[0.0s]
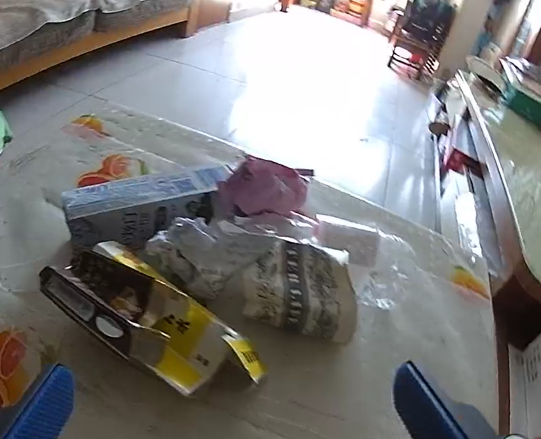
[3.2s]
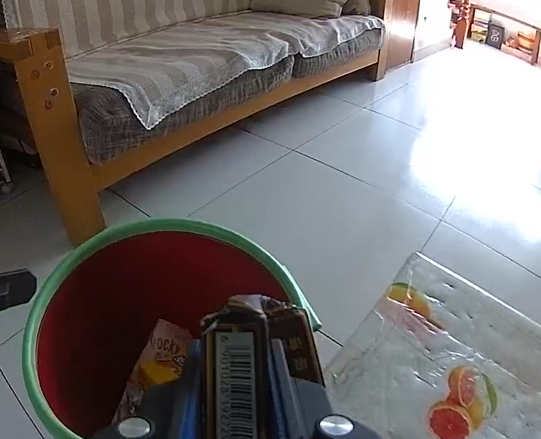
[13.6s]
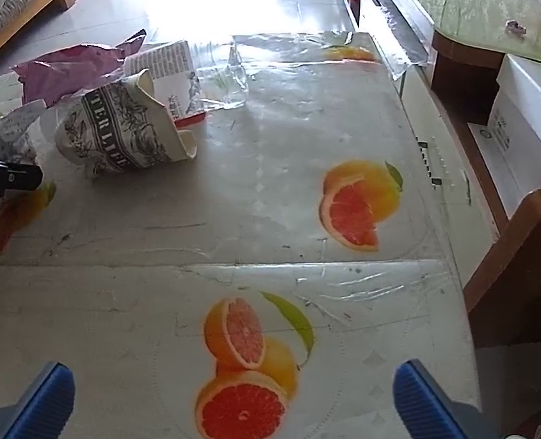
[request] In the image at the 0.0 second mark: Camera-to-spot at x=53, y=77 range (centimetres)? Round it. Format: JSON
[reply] {"answer_cm": 147}
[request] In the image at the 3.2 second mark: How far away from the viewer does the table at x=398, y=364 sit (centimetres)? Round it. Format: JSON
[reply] {"answer_cm": 31}
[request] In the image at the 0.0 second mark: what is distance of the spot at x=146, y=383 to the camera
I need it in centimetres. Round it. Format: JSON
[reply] {"answer_cm": 23}
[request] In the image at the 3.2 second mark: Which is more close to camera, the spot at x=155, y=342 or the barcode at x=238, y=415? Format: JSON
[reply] {"answer": "barcode at x=238, y=415"}
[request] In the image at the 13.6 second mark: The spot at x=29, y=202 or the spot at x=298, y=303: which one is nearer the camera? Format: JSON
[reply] {"answer": "spot at x=298, y=303"}
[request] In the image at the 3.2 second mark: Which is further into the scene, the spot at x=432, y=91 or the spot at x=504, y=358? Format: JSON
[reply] {"answer": "spot at x=432, y=91"}
